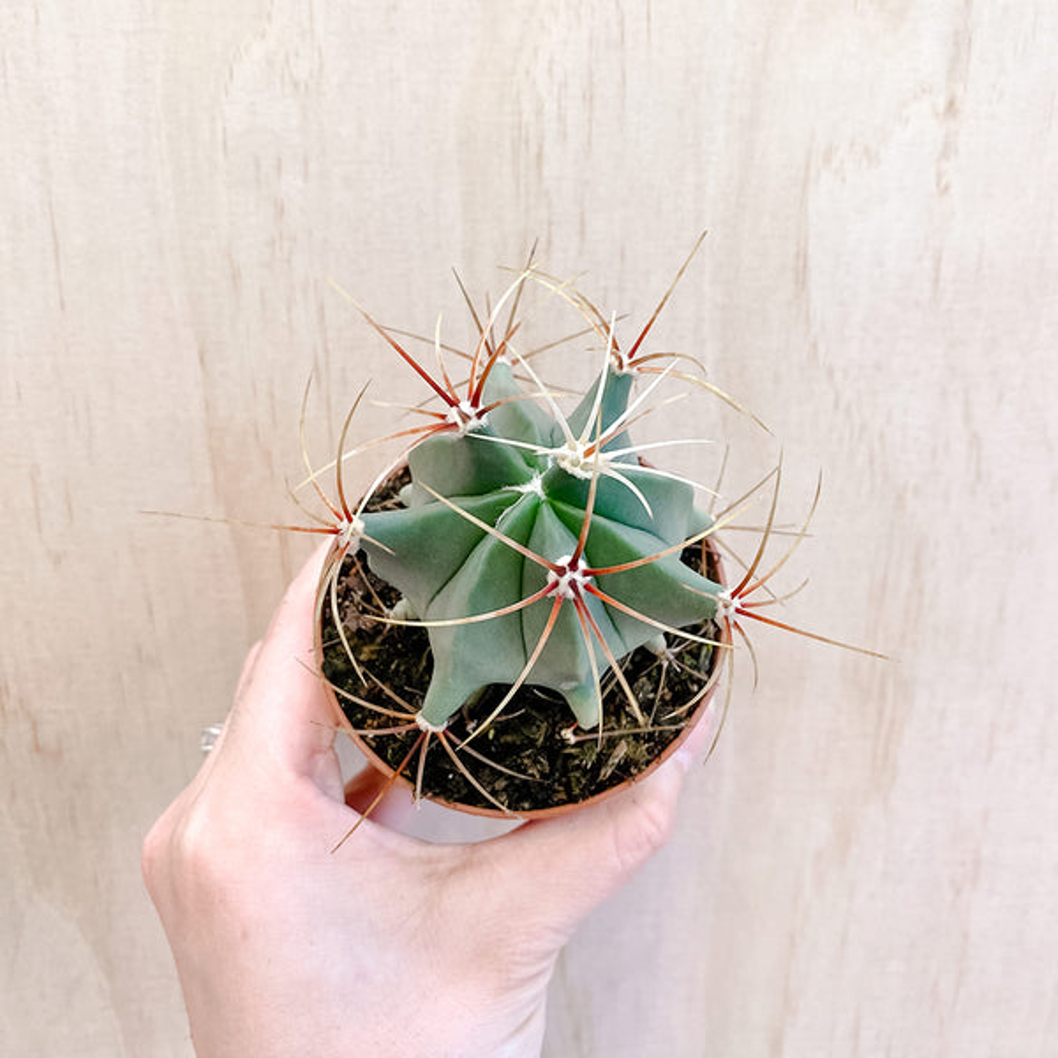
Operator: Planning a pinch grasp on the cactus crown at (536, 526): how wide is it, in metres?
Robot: 0.079
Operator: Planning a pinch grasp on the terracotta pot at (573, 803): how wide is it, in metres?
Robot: 0.077
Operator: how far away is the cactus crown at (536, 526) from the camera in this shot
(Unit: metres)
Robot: 0.281
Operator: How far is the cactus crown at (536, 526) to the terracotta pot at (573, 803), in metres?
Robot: 0.080
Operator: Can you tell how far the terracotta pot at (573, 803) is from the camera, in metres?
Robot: 0.331
